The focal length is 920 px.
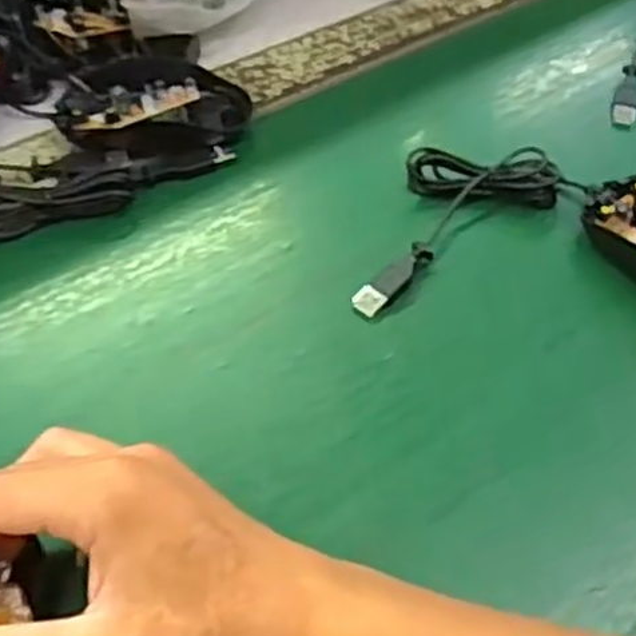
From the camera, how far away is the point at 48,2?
1.893 feet

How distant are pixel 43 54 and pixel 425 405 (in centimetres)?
32.0

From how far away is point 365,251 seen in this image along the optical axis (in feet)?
1.50

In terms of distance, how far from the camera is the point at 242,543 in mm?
305

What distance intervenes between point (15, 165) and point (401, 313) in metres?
0.22

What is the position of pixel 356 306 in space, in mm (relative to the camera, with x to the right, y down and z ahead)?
(19, -6, 438)

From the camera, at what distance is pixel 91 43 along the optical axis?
22.74 inches

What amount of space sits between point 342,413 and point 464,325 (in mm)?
77

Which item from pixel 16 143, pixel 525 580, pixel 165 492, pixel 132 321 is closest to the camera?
pixel 165 492

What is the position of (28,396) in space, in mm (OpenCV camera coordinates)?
(-123, 33, 415)

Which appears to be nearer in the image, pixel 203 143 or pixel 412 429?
pixel 412 429

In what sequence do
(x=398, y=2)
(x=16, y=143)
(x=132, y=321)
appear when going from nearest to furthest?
1. (x=132, y=321)
2. (x=16, y=143)
3. (x=398, y=2)

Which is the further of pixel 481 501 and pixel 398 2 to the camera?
pixel 398 2

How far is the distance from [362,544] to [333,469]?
3.4 centimetres

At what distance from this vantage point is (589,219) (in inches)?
18.46

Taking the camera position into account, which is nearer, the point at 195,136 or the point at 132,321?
the point at 132,321

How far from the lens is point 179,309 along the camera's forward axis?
442 millimetres

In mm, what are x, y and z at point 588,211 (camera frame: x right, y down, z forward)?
(142, -56, 469)

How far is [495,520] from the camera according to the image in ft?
1.21

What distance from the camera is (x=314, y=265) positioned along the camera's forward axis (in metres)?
0.45

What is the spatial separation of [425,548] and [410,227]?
0.17 m

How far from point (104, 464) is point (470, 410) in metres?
0.16

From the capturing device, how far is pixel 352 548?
0.36m
